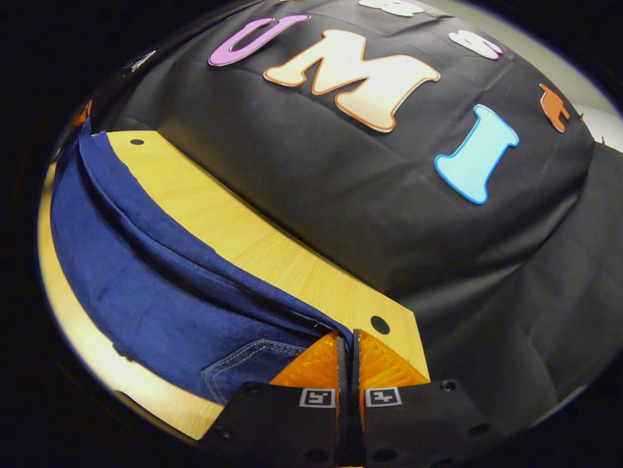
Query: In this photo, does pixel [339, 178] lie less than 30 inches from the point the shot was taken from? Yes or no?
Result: yes
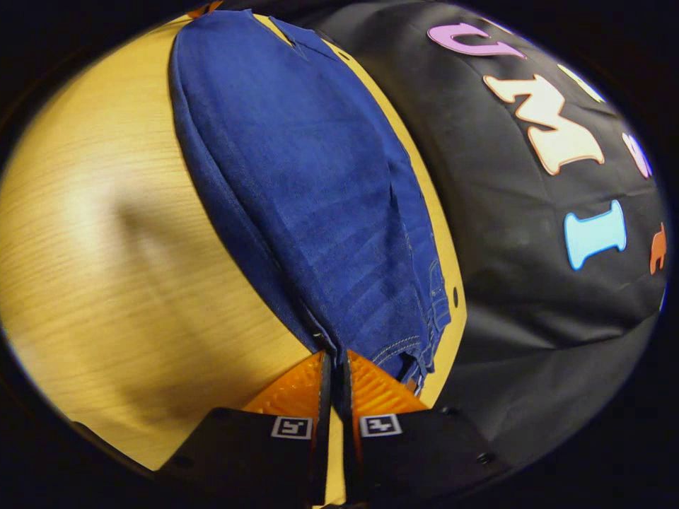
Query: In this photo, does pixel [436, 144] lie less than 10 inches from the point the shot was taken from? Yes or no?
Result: no
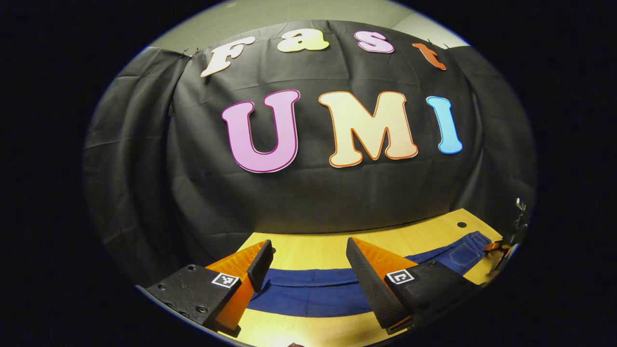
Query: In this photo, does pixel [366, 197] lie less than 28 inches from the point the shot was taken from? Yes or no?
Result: yes
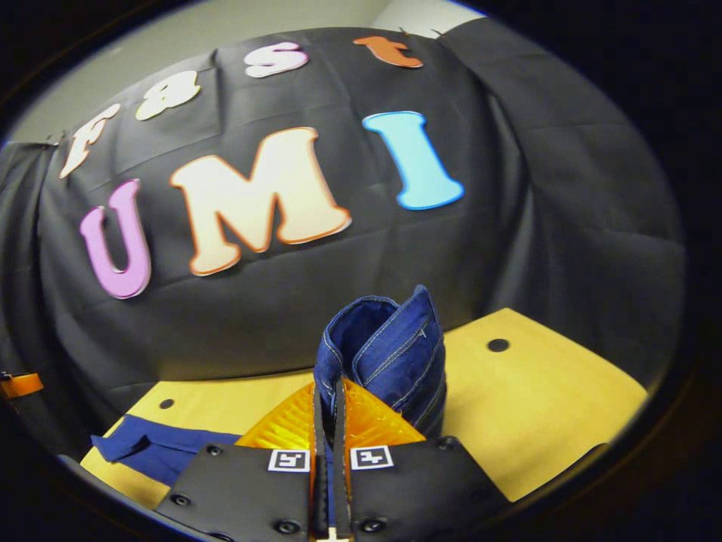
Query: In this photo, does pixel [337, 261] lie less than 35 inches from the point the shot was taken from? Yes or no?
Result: yes
